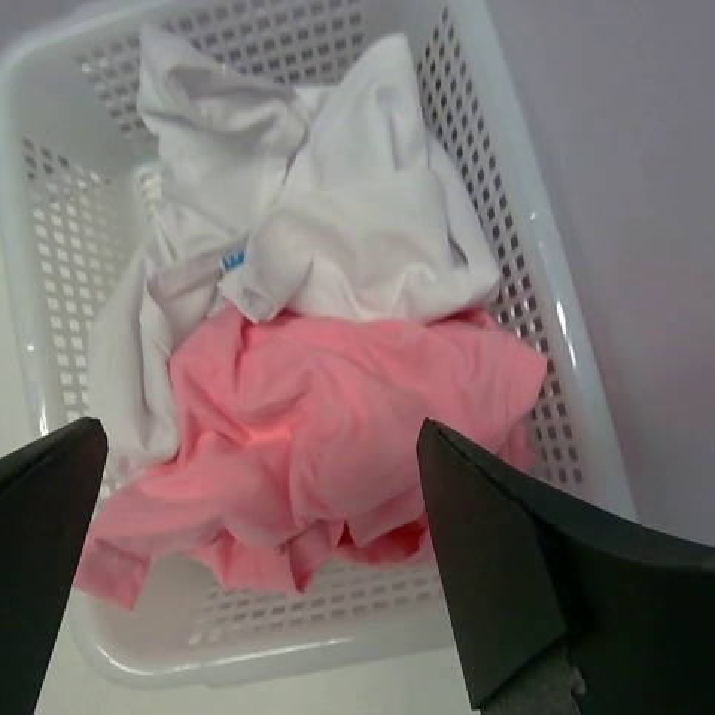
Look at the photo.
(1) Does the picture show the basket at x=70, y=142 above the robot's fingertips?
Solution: Yes.
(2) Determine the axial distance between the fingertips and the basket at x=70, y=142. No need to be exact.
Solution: The gripper's remaining advance to be level with the basket at x=70, y=142 is 234 mm.
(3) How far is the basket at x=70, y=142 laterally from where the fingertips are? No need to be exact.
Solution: In the left-right direction, the basket at x=70, y=142 is displaced from the claw by 121 mm left.
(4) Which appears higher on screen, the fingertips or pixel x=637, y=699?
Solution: The fingertips are higher in the photo.
